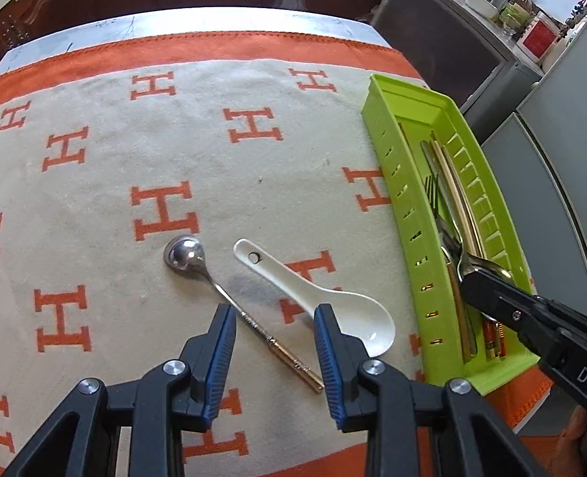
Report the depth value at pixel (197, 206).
0.204 m
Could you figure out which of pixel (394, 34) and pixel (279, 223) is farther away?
Pixel (394, 34)
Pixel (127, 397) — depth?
0.065 m
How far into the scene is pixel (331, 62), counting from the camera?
0.328 m
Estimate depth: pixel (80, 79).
0.227 m
